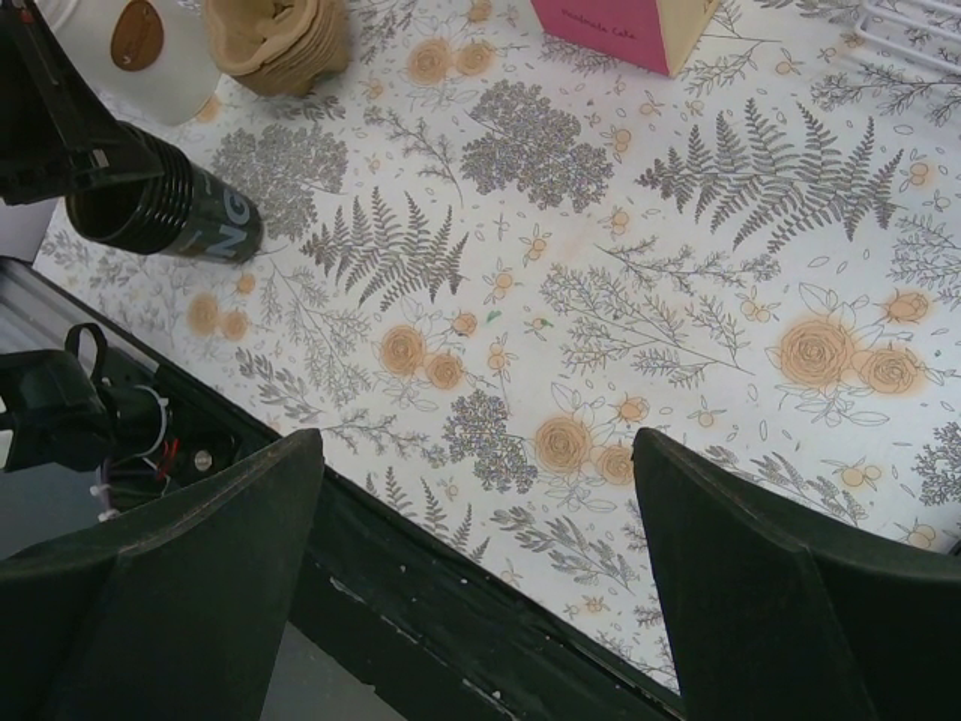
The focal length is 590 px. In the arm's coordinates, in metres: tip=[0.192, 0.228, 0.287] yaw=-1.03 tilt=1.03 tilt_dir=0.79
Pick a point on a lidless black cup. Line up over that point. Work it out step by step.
Lidless black cup: pixel (185, 214)
Where the gripper would land: (630, 437)
Gap right in the picture ≈ -0.307 m
Gap up in the picture ≈ 0.163 m
Picture right, in the arm's axes = (cos(yaw), sin(yaw)) = (cos(-1.03), sin(-1.03)) = (0.515, -0.857)
Picture up, in the arm's axes = (-sin(yaw), cos(yaw)) = (0.857, 0.515)
Move = gap right × picture right + gap up × picture up = -0.307 × (0.515, -0.857) + 0.163 × (0.857, 0.515) = (-0.018, 0.347) m
Target = tip + move = (0.192, 0.228) + (-0.018, 0.347) = (0.174, 0.575) m
Distance to move = √((-0.018)² + 0.347²) = 0.347 m
Lined up already (within 0.02 m)? 0.347 ≥ 0.02, so no
